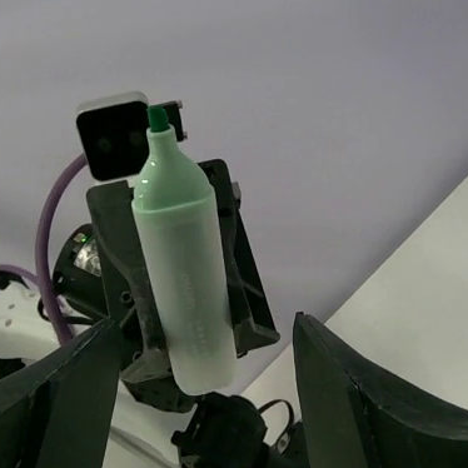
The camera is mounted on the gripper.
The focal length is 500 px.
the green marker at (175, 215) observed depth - 14.3 centimeters
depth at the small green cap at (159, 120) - 14.0 centimeters
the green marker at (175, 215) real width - 2.4 centimeters
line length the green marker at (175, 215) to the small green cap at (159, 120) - 2.7 centimeters
